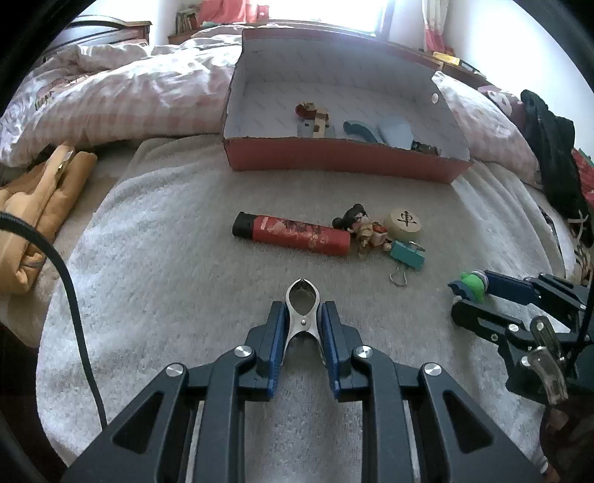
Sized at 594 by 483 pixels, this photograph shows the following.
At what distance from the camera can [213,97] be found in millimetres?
232

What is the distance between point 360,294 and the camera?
14.1 centimetres

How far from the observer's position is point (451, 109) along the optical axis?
0.280 meters

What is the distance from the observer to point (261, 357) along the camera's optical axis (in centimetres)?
7.7

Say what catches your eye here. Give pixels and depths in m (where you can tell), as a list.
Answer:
- red open box (333, 157): 0.202 m
- black cable (71, 290)
- metal clip (302, 302): 0.135 m
- red lighter (293, 234): 0.153 m
- teal binder clip (407, 255): 0.154 m
- orange cloth bag (41, 200)

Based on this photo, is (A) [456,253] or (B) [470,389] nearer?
(B) [470,389]

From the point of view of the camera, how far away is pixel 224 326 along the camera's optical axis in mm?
121

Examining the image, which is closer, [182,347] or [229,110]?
[182,347]

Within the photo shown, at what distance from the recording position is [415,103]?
0.938ft

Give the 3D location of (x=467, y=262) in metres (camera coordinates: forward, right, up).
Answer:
(0.166, 0.151, -0.011)

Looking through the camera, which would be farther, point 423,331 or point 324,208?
point 324,208

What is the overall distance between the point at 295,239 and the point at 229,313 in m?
0.065

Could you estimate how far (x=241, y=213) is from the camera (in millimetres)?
161

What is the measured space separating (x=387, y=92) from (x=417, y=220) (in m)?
0.249

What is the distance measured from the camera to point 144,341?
107 millimetres

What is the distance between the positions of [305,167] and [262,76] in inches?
6.82

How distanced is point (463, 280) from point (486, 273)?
33mm

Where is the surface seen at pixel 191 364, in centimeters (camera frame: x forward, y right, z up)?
(10.4, -6.1, -6.4)
